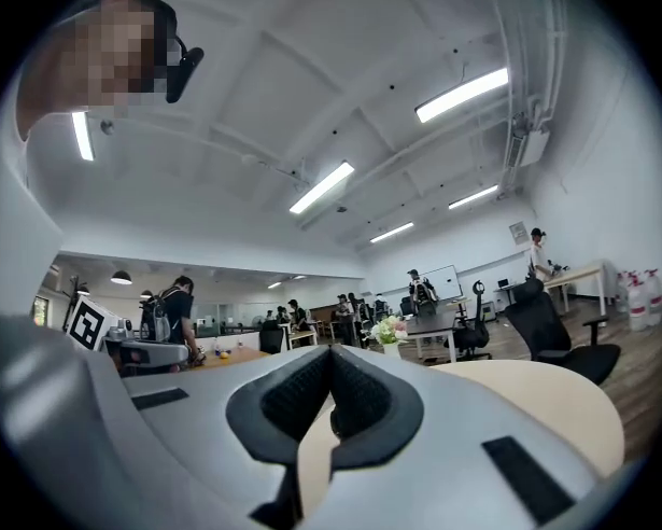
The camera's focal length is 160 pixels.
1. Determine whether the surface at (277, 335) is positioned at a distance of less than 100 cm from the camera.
No.
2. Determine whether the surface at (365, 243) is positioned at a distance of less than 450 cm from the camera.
No.
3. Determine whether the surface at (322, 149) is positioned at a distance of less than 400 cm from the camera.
Yes.
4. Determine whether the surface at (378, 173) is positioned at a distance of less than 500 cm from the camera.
Yes.
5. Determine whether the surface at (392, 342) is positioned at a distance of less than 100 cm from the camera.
Yes.
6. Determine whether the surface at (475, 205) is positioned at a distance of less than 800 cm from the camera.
Yes.
